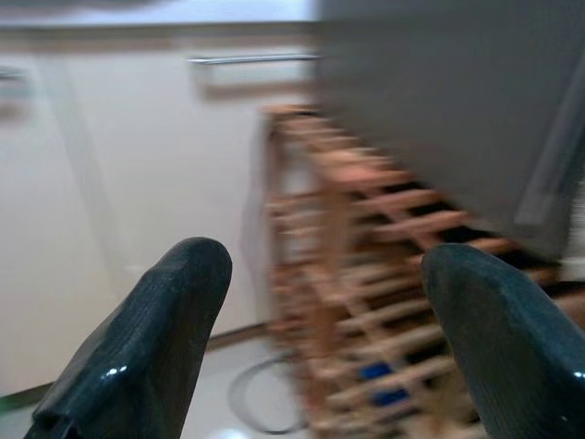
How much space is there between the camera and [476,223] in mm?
391

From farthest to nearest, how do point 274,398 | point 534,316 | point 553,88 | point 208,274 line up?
point 274,398, point 553,88, point 208,274, point 534,316

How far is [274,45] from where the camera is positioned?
618mm

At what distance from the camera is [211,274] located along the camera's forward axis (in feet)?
0.292

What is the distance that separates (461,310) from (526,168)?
29.4 centimetres

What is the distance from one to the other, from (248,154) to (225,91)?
0.412 ft

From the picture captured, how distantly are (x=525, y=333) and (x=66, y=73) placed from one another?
2.128 feet

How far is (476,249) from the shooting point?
9.0 centimetres

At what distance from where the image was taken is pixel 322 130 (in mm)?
614

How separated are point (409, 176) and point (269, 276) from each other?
19.99 inches

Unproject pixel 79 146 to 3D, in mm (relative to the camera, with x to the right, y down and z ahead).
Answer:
(-342, -117, 604)

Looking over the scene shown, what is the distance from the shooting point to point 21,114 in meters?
0.554

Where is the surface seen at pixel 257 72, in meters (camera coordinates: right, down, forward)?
(-0.059, -0.245, 0.629)

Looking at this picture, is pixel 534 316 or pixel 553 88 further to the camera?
pixel 553 88

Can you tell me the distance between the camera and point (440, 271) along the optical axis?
9.4 centimetres

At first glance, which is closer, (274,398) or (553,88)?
(553,88)

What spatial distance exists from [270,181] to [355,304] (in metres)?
0.312

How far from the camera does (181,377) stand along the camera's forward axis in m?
0.072

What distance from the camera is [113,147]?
0.622m

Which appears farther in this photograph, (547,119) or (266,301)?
(266,301)

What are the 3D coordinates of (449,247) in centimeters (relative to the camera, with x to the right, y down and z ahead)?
(4.0, 0.7, 9.5)

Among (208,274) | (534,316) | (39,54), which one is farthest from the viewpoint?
(39,54)

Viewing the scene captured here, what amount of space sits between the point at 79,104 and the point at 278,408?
74.0 cm
